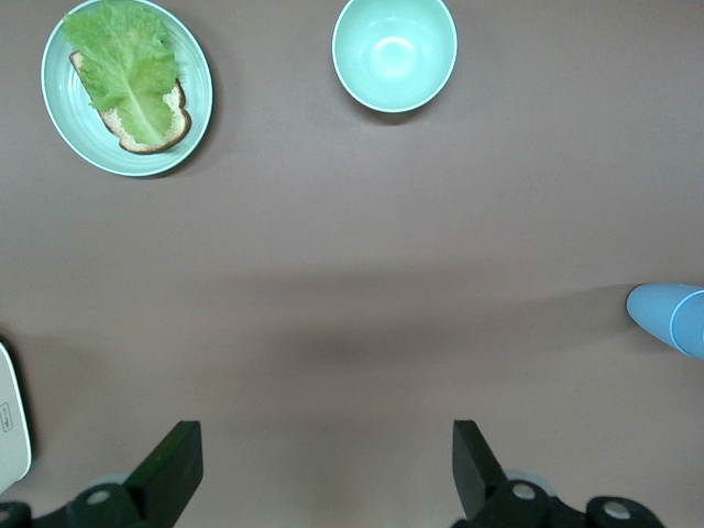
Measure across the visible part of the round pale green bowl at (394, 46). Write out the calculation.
Physical size: about 13.5 cm
Edge pixels: (332, 56), (455, 56)
Size in pixels = 455 - 332 = 123 px
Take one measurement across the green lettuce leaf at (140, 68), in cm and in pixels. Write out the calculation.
Physical size: about 11.1 cm
Edge pixels: (86, 88), (174, 57)
Size in pixels = sqrt((174 - 86)^2 + (88 - 57)^2) = 93 px
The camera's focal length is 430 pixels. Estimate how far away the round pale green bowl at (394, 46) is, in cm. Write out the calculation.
Depth = focal length * physical size / size in pixels = 430 * 13.5 / 123 = 47.2 cm
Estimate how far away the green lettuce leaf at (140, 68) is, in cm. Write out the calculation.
Depth = focal length * physical size / size in pixels = 430 * 11.1 / 93 = 51.3 cm
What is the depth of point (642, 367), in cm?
58.3
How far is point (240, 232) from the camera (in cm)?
55.0
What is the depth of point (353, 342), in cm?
57.9
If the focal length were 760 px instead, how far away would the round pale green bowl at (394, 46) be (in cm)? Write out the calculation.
Depth = focal length * physical size / size in pixels = 760 * 13.5 / 123 = 83.4 cm
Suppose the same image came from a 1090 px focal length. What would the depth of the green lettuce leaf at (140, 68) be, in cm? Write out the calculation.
Depth = focal length * physical size / size in pixels = 1090 * 11.1 / 93 = 130.1 cm
